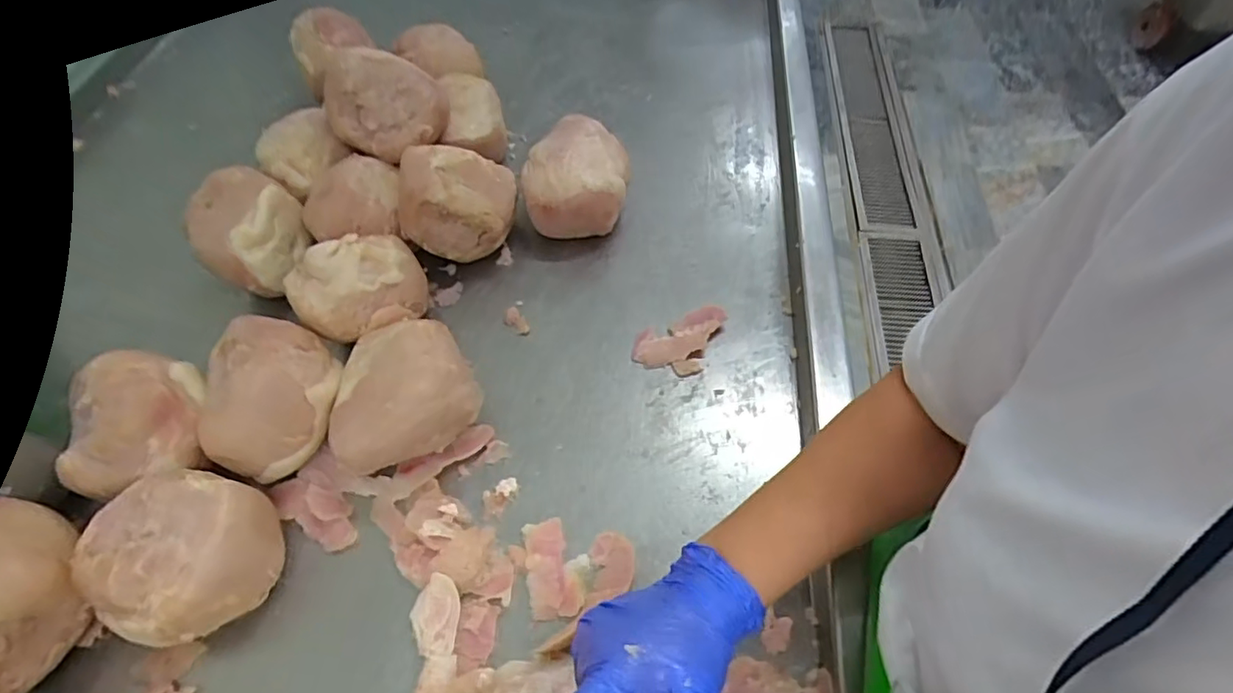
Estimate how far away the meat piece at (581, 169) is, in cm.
71.8
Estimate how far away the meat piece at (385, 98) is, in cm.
67.7
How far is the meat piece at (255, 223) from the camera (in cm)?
63.9
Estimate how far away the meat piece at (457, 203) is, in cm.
67.2
